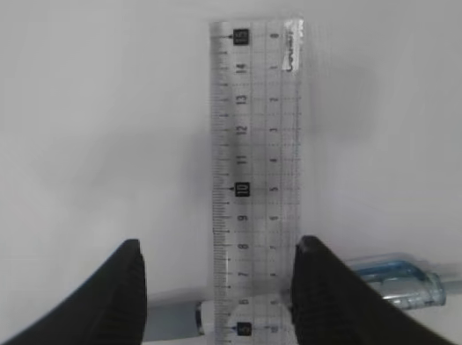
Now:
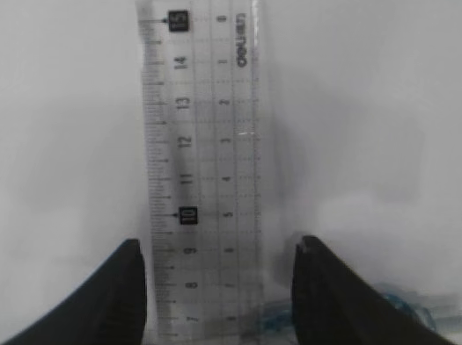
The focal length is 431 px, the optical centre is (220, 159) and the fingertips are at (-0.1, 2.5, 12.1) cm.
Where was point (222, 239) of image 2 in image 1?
[269, 209]
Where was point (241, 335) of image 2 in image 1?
[280, 290]
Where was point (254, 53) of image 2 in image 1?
[299, 62]
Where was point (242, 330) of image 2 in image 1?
[281, 285]
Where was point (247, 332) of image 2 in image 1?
[285, 287]
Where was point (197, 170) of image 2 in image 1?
[250, 153]
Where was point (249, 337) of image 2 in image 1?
[288, 291]
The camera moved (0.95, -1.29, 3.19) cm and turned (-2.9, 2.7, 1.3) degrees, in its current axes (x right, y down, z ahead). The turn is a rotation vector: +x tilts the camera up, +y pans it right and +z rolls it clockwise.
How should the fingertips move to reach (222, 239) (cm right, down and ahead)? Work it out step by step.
Same point in image 1: (269, 209)
Lens distortion: small
Without the rotation = (269, 209) rotated by (2.9, -2.7, -1.3) degrees = (249, 186)
Disparity in y = 186 − 239 = -53 px
Pixels from centre = 186 − 159 = 27 px
Depth = (focal length × move down − pixels from centre × move ahead) ÷ disparity = (431 × (-1.29) − 27 × 3.19) ÷ (-53) = (-555.99 − 86.13) ÷ (-53) = -642.12 ÷ (-53) = 12.1 cm
Right of the camera = (x − centre x) × depth ÷ focal length = (222 − 220) × 12.1 ÷ 431 = 0.1 cm
Down from the camera = (y − centre y) × depth ÷ focal length = (239 − 159) × 12.1 ÷ 431 = 2.2 cm
Offset = (right, down, depth) − fingertips = (0.1, 2.2, 12.1) − (-0.1, 2.5, 12.1) = (0.2, -0.3, 0.0) cm
Is that point where the fingertips would close? yes
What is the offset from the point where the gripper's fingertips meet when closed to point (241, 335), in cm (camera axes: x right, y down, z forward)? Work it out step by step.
Same point in image 1: (280, 290)
Lens distortion: small
Without the rotation = (280, 290) rotated by (2.9, -2.7, -1.3) degrees = (261, 265)
Disparity in y = 265 − 335 = -70 px
Pixels from centre = 265 − 159 = 106 px
Depth = (focal length × move down − pixels from centre × move ahead) ÷ disparity = (431 × (-1.29) − 106 × 3.19) ÷ (-70) = (-555.99 − 338.14) ÷ (-70) = -894.13 ÷ (-70) = 12.8 cm
Right of the camera = (x − centre x) × depth ÷ focal length = (241 − 220) × 12.8 ÷ 431 = 0.6 cm
Down from the camera = (y − centre y) × depth ÷ focal length = (335 − 159) × 12.8 ÷ 431 = 5.2 cm
Offset = (right, down, depth) − fingertips = (0.6, 5.2, 12.8) − (-0.1, 2.5, 12.1) = (0.7, 2.7, 0.7) cm
Is that point where the fingertips would close? no
